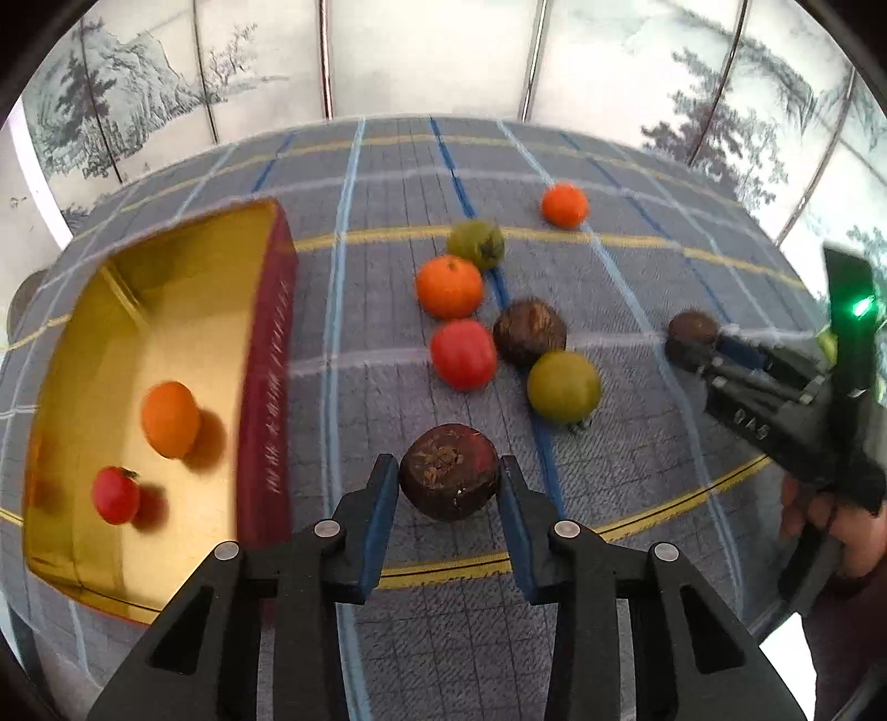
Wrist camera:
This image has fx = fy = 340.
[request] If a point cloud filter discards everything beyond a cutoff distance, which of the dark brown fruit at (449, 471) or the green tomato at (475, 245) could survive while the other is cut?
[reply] the dark brown fruit
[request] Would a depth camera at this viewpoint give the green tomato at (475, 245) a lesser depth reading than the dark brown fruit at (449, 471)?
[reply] no
